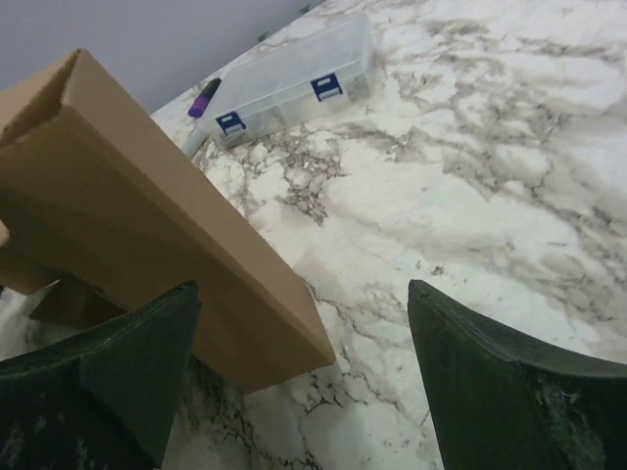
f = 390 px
In the image, to move the box at [320, 73] to the cardboard at [108, 208], is the direction down or up?
down

Please indicate whether the cardboard at [108, 208] is to the right or left of the gripper jaws in the image.
left

In the photo, does the cardboard at [108, 208] lie right or left of the box at [320, 73]?
left

Seen from the camera, does the cardboard at [108, 208] appear farther or closer than the box at [320, 73]?
closer

